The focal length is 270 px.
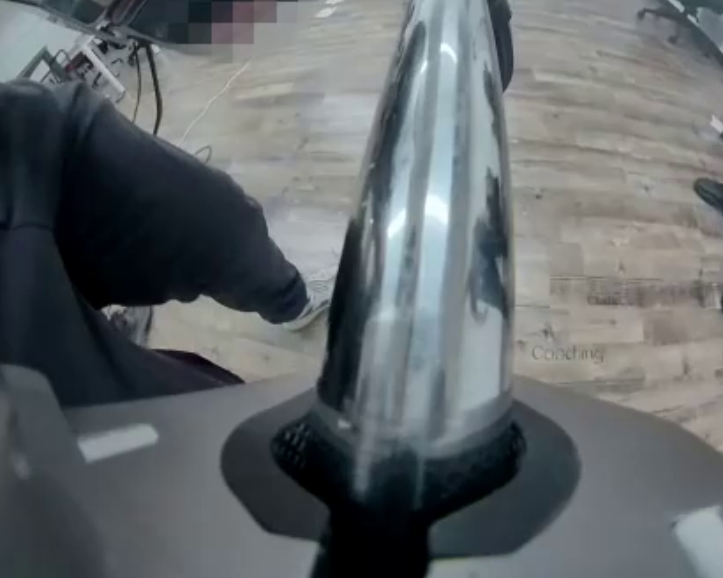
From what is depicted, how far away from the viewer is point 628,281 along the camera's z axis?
54.7 cm

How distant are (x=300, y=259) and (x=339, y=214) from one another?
190 mm

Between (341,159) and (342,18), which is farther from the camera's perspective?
(342,18)

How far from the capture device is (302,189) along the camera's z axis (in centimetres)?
90.7

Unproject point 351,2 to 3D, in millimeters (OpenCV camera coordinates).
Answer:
(-176, -2069, 1293)

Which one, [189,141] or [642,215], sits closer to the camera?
[642,215]

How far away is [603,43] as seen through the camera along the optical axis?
694mm

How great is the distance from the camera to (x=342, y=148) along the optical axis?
906 millimetres

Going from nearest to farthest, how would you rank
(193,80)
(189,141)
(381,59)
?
1. (381,59)
2. (189,141)
3. (193,80)

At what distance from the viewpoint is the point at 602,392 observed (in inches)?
20.59

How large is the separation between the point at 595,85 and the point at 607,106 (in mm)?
150

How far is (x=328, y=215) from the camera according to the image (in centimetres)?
85.1

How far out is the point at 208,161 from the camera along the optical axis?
1094 millimetres

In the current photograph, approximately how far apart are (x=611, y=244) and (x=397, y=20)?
5.495ft

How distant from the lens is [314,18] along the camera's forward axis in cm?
131.7

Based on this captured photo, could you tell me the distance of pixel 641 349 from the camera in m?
0.505

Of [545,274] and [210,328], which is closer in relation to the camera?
[545,274]

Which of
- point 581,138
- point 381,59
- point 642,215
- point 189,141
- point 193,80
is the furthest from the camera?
point 193,80

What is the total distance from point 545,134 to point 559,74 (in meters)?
0.449

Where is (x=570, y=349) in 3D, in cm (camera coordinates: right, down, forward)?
(52.4, 18.3, 57.2)

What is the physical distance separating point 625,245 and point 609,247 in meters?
0.062

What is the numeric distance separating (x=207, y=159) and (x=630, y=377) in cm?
177.2

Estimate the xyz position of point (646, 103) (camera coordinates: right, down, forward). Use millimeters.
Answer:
(1264, -774, 586)
